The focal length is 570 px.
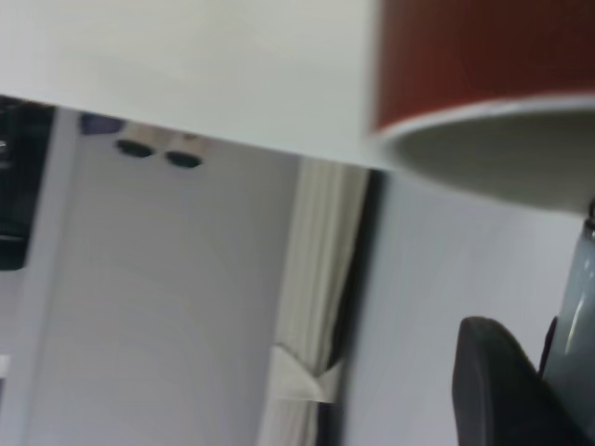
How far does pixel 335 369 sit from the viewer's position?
124.6 cm

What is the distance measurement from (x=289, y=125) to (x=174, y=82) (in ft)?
0.372

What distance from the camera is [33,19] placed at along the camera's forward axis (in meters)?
0.342

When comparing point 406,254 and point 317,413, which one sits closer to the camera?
point 406,254

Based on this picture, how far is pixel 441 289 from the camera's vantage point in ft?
2.760

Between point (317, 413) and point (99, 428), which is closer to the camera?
point (317, 413)

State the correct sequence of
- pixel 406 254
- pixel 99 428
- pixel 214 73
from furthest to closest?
pixel 99 428, pixel 406 254, pixel 214 73

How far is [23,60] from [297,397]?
968 millimetres

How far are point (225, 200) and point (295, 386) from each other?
525mm

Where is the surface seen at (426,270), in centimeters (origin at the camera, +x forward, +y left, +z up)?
(90.3, -19.4, -6.5)

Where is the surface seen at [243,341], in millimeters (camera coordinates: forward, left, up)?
(1488, 159, -292)

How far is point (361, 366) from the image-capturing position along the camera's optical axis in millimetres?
1151

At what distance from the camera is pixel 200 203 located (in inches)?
58.86

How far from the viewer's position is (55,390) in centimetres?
147.3

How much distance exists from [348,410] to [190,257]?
57.6 cm

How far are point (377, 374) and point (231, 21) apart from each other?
2.837 ft

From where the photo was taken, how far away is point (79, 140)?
1.489 m

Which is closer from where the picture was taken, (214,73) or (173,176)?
(214,73)

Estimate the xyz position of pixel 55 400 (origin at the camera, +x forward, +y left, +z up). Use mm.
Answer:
(1472, 636, -436)

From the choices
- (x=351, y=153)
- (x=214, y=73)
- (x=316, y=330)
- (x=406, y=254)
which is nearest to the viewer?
(x=214, y=73)

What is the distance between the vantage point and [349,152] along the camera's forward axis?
565 mm

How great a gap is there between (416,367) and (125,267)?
0.880 m

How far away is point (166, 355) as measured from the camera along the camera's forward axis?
1.483 meters
